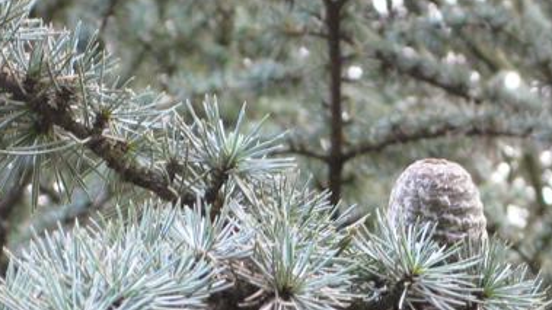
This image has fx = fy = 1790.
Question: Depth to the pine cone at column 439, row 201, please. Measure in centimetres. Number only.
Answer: 94.4

